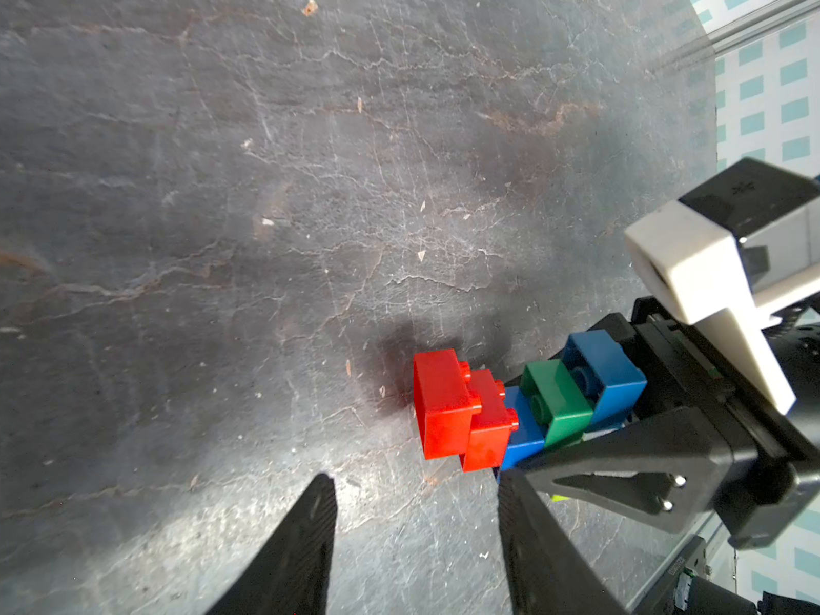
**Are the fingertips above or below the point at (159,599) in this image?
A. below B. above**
B

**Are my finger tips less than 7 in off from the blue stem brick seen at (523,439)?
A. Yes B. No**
A

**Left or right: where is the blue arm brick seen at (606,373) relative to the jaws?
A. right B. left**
A

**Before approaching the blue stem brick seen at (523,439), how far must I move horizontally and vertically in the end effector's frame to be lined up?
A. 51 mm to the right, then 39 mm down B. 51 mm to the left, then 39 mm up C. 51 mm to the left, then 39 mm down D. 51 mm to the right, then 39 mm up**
A

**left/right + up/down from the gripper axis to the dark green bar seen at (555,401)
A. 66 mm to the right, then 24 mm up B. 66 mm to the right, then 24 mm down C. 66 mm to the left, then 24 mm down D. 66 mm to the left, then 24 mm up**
B

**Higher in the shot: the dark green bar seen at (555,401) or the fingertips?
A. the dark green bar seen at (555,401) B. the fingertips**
A

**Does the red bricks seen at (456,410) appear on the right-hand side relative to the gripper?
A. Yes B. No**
A

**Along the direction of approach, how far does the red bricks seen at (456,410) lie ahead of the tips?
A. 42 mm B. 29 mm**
A

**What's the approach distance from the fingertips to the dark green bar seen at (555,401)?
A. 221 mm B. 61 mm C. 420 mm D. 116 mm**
B

